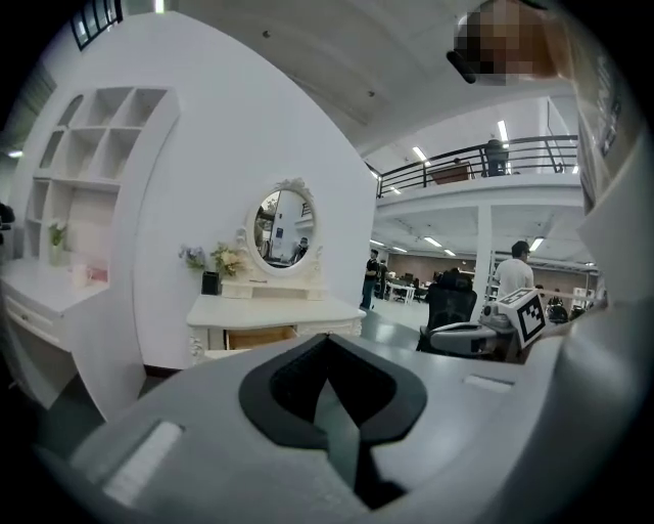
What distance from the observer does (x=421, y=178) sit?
338.4cm

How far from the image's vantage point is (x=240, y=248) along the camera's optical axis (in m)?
0.912

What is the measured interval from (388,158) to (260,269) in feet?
20.288

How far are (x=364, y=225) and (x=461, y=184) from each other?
2.547 meters

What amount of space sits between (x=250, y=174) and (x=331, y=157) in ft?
2.511

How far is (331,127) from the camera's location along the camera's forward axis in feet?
4.156

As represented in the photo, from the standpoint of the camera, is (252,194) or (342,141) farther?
(342,141)

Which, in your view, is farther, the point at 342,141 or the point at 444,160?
the point at 444,160

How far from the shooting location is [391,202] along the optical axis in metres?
3.920

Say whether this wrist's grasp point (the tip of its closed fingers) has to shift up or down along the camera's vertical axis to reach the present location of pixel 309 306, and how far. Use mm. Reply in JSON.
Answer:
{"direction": "down", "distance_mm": 259}

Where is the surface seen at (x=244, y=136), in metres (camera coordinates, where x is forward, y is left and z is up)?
(0.862, 0.595, 0.881)

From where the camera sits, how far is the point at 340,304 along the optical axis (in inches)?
44.97

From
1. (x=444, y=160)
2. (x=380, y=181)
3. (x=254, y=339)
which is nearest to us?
(x=254, y=339)

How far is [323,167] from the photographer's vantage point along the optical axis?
124.4 centimetres

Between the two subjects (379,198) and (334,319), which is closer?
(334,319)

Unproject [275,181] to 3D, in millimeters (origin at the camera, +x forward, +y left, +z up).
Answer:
(1030, 380, 564)

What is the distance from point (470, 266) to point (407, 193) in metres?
5.127

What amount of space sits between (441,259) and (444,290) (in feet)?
20.887

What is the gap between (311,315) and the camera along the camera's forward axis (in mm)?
837

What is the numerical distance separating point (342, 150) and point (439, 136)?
470.8 cm

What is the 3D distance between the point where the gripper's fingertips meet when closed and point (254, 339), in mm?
796

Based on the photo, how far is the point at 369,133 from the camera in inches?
169.98

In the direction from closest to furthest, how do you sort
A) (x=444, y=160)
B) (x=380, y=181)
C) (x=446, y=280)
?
(x=446, y=280)
(x=444, y=160)
(x=380, y=181)

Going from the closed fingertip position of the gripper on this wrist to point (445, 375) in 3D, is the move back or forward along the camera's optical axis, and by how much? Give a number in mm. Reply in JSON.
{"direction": "back", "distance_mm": 68}

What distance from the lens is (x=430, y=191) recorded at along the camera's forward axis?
9.432 ft

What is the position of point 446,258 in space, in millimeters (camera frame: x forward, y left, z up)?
(6055, -5442, 6)

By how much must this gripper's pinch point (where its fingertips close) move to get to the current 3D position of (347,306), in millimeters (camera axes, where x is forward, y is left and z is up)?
(1003, -146, -304)
